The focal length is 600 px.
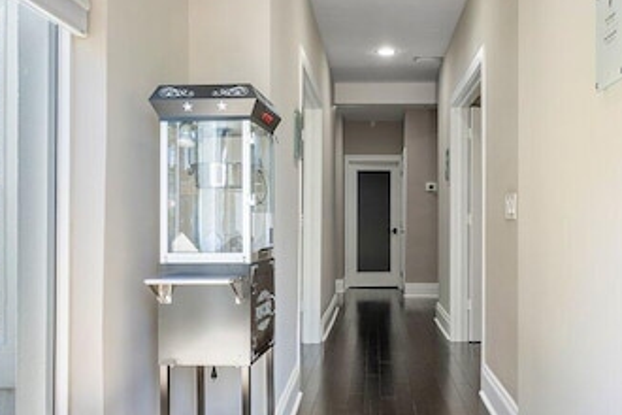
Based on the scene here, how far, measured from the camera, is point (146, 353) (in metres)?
2.43

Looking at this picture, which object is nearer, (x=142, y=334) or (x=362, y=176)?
(x=142, y=334)

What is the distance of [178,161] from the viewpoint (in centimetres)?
252

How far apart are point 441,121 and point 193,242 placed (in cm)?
434

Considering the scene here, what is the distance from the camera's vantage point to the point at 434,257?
8232 millimetres

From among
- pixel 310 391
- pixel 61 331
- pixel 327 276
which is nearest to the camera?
pixel 61 331

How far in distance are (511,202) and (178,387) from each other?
1843 mm

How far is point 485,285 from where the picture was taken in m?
3.63

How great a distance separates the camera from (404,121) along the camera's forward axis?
8637mm

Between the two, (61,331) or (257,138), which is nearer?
(61,331)

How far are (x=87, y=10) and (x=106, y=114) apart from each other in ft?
1.10

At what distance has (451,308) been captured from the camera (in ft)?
17.4

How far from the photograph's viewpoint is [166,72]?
8.89 ft

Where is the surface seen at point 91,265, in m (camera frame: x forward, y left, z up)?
(2.07, 0.69, -0.19)

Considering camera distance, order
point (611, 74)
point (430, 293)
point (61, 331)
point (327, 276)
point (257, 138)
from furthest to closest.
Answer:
point (430, 293) > point (327, 276) > point (257, 138) > point (61, 331) > point (611, 74)

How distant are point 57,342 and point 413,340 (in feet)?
12.4

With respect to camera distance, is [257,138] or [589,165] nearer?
[589,165]

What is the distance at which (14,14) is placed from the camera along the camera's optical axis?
197cm

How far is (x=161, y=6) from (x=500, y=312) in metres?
2.26

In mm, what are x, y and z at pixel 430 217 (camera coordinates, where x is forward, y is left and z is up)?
(8193, -1689, -149)

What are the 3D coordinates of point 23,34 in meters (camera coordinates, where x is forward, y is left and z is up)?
(2.01, 0.85, 0.52)

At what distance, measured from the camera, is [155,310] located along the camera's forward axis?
8.33 feet

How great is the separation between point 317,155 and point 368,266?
4.61 m
